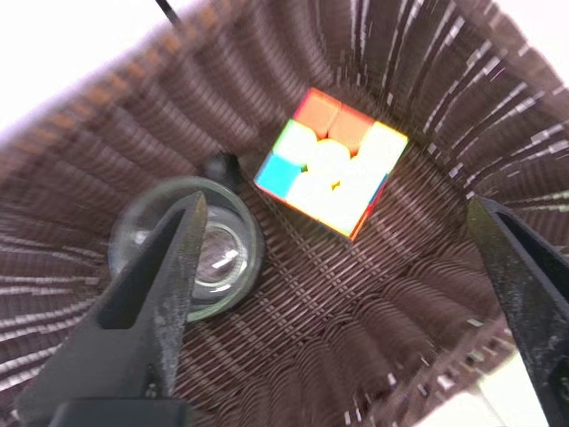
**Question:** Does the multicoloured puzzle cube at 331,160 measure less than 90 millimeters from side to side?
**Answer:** Yep.

